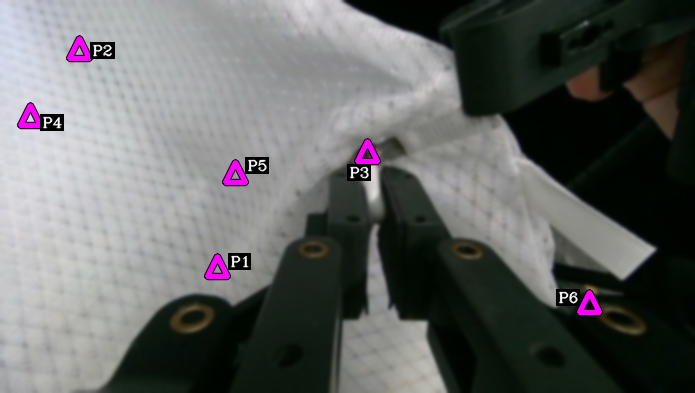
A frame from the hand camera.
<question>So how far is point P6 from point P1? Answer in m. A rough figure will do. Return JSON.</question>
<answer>{"answer_m": 0.13}</answer>
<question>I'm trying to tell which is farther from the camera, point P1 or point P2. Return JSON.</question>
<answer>{"answer": "point P2"}</answer>
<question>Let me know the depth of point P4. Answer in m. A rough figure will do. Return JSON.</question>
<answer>{"answer_m": 0.15}</answer>
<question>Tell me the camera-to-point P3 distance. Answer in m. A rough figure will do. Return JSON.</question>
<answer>{"answer_m": 0.11}</answer>
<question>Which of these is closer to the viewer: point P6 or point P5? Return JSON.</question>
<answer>{"answer": "point P6"}</answer>
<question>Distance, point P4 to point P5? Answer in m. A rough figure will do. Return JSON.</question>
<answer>{"answer_m": 0.09}</answer>
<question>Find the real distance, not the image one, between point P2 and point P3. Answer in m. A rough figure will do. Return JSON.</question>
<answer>{"answer_m": 0.16}</answer>
